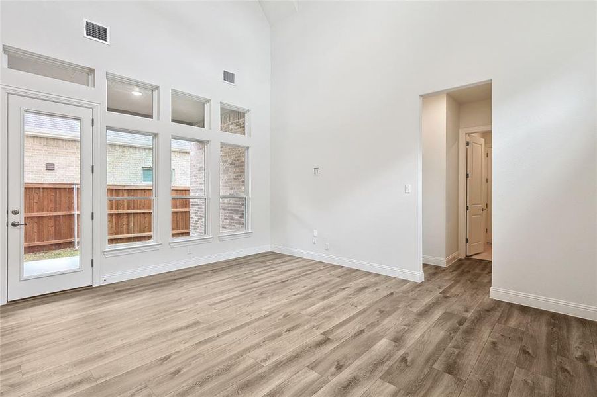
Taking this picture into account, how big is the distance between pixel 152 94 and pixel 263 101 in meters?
2.21

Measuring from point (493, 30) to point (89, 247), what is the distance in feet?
19.0

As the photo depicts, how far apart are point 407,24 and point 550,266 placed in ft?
11.8

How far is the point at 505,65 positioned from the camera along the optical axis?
3449 millimetres

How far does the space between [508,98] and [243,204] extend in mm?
4548

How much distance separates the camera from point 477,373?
80.8 inches

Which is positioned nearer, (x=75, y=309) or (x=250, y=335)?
(x=250, y=335)

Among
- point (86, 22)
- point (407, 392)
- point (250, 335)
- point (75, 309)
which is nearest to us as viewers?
point (407, 392)

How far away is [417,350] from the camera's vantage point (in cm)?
235

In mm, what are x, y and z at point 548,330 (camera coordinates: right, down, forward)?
(2294, 1214, 2703)

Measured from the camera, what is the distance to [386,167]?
449 cm

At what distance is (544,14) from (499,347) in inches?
136

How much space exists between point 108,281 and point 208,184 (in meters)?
2.10

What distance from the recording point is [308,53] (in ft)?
18.3

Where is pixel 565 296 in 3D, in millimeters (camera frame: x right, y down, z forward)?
(2798, 1031, 3084)

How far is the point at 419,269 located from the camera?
4.18 metres

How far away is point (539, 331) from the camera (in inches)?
106

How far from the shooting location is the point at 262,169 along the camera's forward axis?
6.15 metres

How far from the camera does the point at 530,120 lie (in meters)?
3.27

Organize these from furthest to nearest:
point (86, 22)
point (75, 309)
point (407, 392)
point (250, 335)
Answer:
point (86, 22), point (75, 309), point (250, 335), point (407, 392)

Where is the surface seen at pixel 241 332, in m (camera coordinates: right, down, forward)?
(-0.51, 1.21, 2.66)

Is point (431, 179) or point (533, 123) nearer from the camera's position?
point (533, 123)

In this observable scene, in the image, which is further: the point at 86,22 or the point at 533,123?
the point at 86,22
